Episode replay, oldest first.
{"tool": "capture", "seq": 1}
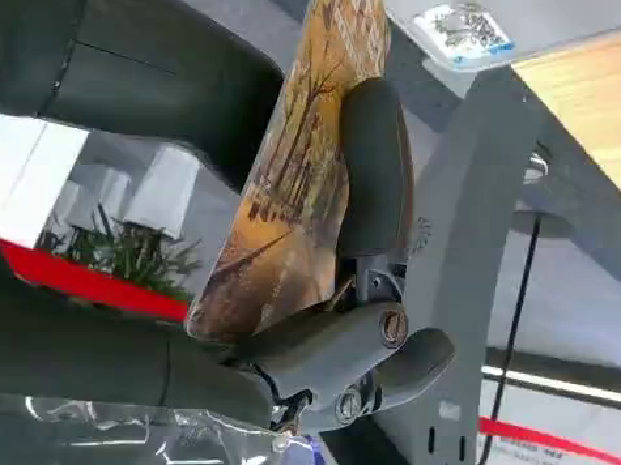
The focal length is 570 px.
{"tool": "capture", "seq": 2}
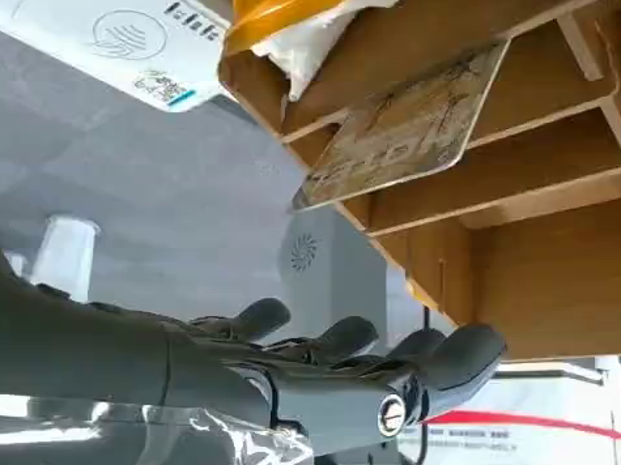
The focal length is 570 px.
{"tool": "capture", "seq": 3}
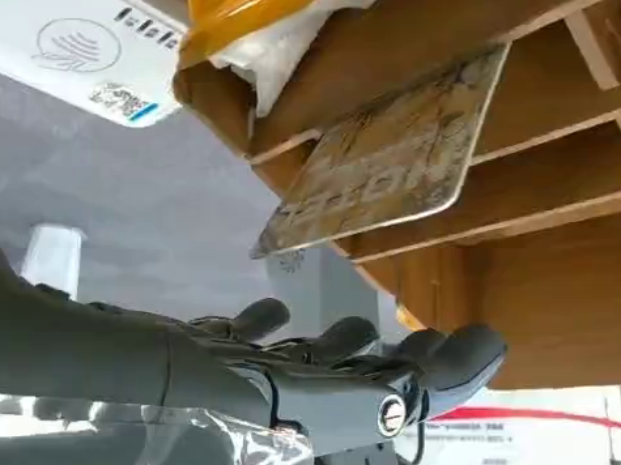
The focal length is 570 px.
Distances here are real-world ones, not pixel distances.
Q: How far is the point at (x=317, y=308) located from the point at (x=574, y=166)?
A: 115 cm
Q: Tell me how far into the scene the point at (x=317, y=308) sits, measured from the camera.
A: 128 cm
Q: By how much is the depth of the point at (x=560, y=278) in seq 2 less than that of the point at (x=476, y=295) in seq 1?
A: 103 cm
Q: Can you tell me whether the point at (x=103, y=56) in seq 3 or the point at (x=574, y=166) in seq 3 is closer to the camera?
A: the point at (x=574, y=166) in seq 3
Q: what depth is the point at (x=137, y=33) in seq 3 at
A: 19 cm
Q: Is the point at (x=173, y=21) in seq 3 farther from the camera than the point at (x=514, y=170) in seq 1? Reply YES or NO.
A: NO
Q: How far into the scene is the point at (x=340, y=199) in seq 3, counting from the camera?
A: 11 cm
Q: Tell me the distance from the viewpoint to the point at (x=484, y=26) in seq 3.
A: 11 cm
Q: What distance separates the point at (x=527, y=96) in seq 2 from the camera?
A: 15 cm
